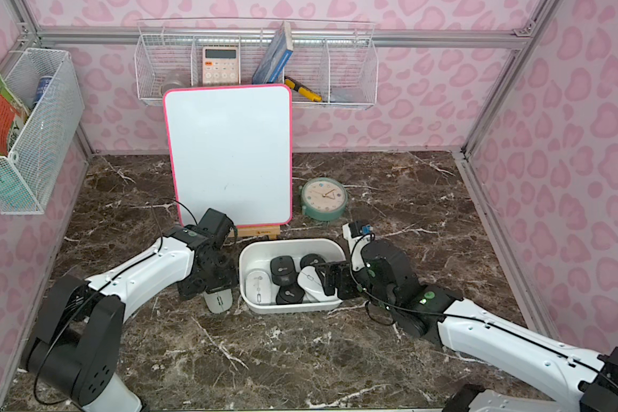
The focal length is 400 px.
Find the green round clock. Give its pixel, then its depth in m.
(323, 199), 1.083 m
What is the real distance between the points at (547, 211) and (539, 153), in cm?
14.4
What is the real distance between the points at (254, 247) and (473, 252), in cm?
55.5
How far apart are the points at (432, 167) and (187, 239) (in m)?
0.843
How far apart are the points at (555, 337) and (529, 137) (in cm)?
48.1
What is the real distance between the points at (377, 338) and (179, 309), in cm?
44.7
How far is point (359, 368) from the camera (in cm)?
83.2
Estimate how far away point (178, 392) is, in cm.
80.5
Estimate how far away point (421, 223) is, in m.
1.058
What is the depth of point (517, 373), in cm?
50.4
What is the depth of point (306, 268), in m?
0.920
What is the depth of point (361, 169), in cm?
118.7
